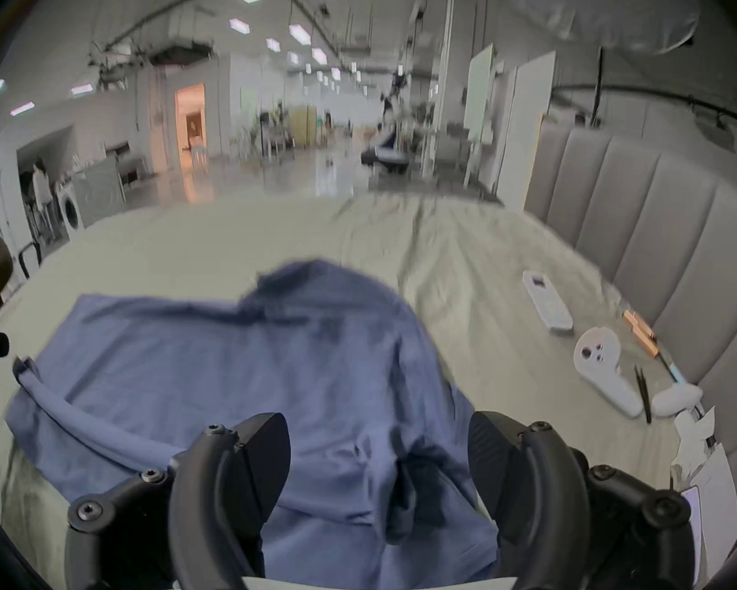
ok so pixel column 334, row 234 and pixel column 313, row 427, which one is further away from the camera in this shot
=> Pixel column 334, row 234
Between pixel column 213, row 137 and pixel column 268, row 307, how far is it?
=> Around 292.0 inches
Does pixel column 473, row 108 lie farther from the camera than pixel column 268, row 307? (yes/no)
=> Yes
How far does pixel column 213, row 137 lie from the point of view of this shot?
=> Around 199.9 inches
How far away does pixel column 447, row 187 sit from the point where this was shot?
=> Around 125.2 inches
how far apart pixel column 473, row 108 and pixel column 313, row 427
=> Around 166.5 inches
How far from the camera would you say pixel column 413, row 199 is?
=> Around 30.0 inches
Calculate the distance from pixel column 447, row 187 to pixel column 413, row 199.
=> Around 111.6 inches
